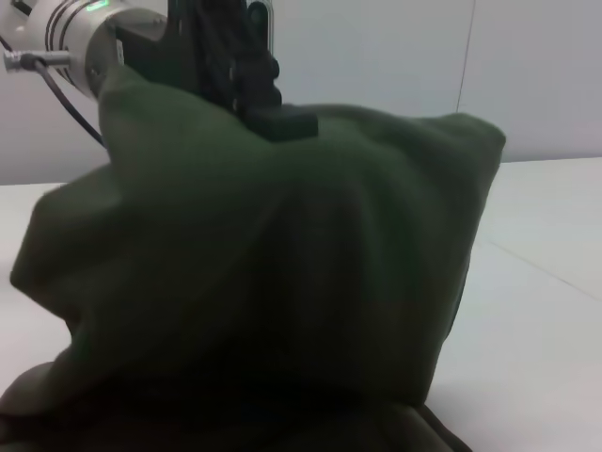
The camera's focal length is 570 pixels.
(1) Please tell me the depth of the surface at <547, 185> as seen from the camera. Use centimeters.
Solution: 89.7 cm, roughly.
(2) I'd like the distance from the camera to the surface at <574, 433>. Use centimeters.
Solution: It's 33.9 cm away.
(3) What's the straight distance from the surface at <357, 60> over to the surface at <28, 311>? Use centimeters.
Solution: It's about 63.2 cm.
(4) Which is closer to where the photo was taken from, the surface at <28, 311> or the surface at <546, 174>?
Solution: That would be the surface at <28, 311>.
